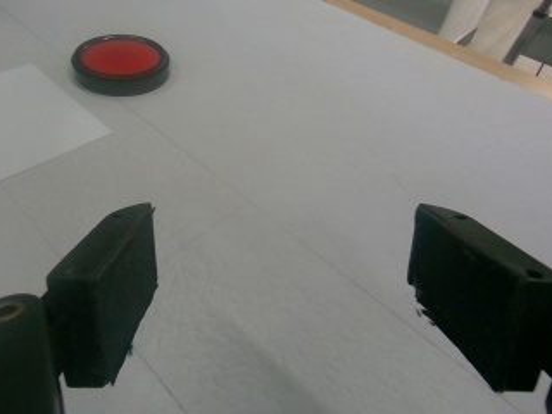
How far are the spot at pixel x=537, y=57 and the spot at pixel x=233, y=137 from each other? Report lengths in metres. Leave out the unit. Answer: 1.524
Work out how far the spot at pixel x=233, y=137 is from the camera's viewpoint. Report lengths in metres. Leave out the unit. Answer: 0.241
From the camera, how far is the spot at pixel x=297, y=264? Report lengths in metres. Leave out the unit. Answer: 0.182
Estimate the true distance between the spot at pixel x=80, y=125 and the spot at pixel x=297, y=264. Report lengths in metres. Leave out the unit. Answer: 0.161
